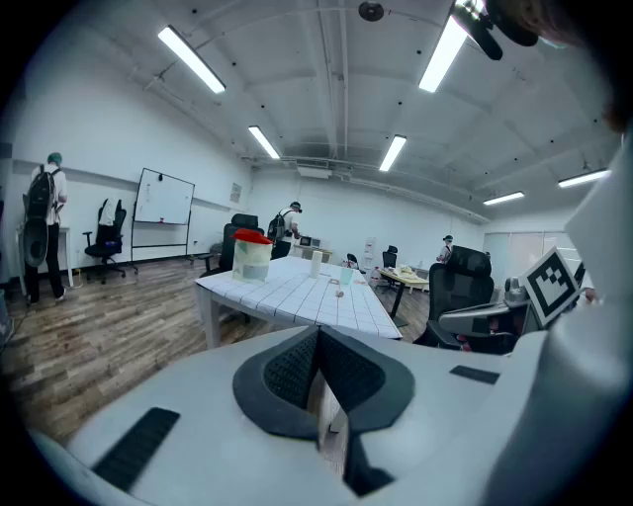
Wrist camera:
Could you check which is nearer to the camera, the point at 434,334 or the point at 436,139? -> The point at 434,334 is closer.
What is the depth value of the point at 413,139, in m? No need to be exact. -> The depth is 2.6 metres.
Can you tell how far the point at 232,338 is from the camera, in m? No need to be exact. -> Close to 1.1 metres.
does the point at 304,135 sit closer to the lens than the point at 263,189 does
(yes/no) -> yes
